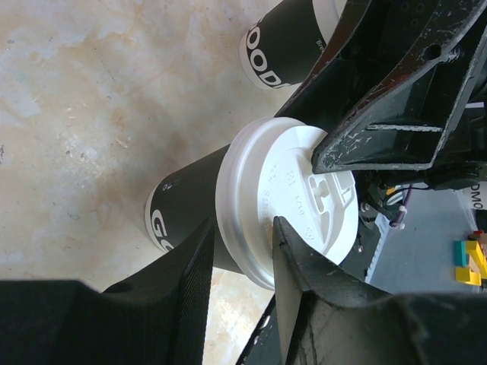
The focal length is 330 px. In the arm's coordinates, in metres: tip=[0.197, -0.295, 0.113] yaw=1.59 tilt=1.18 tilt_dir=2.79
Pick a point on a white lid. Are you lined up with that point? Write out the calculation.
White lid: pixel (289, 193)
Going straight down, the gripper lands at: (242, 225)
Offset right in the picture ~ 0.020 m
Offset up in the picture ~ 0.015 m
Picture right, in the arm's axes = (cos(yaw), sin(yaw)) = (cos(1.59), sin(1.59)) = (-0.019, 1.000)
Picture up, in the arm's axes = (-sin(yaw), cos(yaw)) = (-1.000, -0.019)
Move = offset right * picture right + offset up * picture up = 0.020 * (-0.019, 1.000) + 0.015 * (-1.000, -0.019) = (-0.015, 0.020) m
Goal = tip + move = (0.197, -0.295) + (-0.015, 0.020) = (0.182, -0.275) m
Length of the move = sqrt((-0.015)**2 + 0.020**2) = 0.025 m
Lined up (within 0.02 m)? 0.025 >= 0.02, so no
